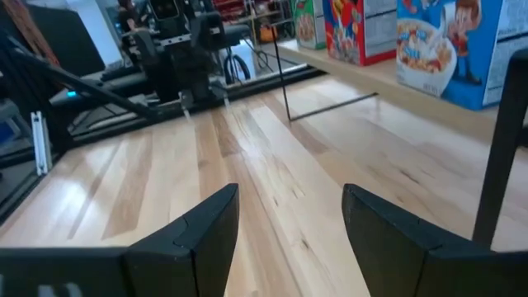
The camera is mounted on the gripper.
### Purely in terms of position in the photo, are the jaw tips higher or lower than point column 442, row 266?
The jaw tips are higher in the photo.

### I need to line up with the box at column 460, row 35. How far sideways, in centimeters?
The left-right offset of the box at column 460, row 35 with respect to the end effector is 9.2 cm to the right.

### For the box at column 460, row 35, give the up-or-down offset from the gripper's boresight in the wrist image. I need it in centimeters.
In the tool frame, the up-or-down offset from the tool line to the box at column 460, row 35 is 6.4 cm up.

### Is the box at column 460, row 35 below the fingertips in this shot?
No.

